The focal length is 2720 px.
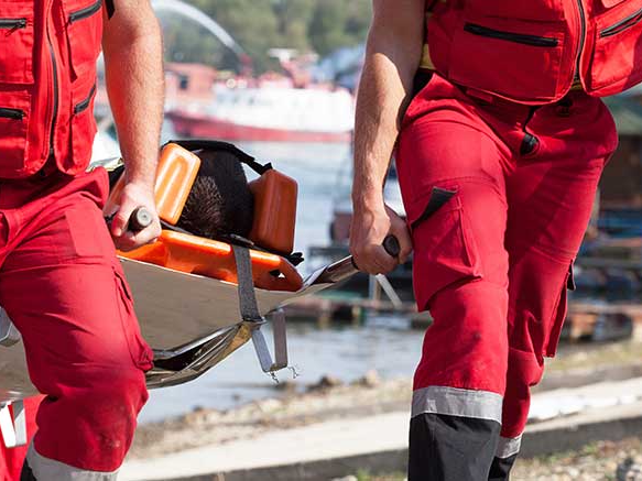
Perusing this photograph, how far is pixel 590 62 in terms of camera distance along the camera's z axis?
698 centimetres

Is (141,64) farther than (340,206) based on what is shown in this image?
No

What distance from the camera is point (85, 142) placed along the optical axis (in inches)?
242

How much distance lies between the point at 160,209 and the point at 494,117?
3.86ft

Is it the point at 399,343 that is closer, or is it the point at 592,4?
the point at 592,4

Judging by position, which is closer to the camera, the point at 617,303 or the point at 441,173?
the point at 441,173

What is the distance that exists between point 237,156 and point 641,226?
230 ft

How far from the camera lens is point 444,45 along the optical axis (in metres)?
6.94

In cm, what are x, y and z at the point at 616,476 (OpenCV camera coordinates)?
(109, 87, 1006)

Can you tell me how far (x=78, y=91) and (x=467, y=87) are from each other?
1.18 metres

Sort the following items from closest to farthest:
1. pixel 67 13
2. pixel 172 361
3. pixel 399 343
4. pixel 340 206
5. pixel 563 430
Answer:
pixel 67 13 < pixel 172 361 < pixel 563 430 < pixel 399 343 < pixel 340 206

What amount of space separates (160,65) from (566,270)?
4.07 ft

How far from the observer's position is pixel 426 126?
6.75 m

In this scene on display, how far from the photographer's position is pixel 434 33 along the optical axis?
276 inches

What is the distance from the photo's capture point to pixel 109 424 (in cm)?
573

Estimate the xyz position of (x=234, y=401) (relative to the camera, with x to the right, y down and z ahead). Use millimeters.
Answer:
(-1031, 1905, 32216)

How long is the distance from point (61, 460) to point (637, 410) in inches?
327

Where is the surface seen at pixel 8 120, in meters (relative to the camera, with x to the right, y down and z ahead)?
(-0.66, -0.26, 5.78)

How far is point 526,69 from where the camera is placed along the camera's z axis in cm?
675

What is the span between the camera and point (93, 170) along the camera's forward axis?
6.55 metres

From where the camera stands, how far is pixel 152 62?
678 centimetres

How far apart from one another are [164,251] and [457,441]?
5.33 feet

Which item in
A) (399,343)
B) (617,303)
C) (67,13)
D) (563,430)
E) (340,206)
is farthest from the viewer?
(340,206)
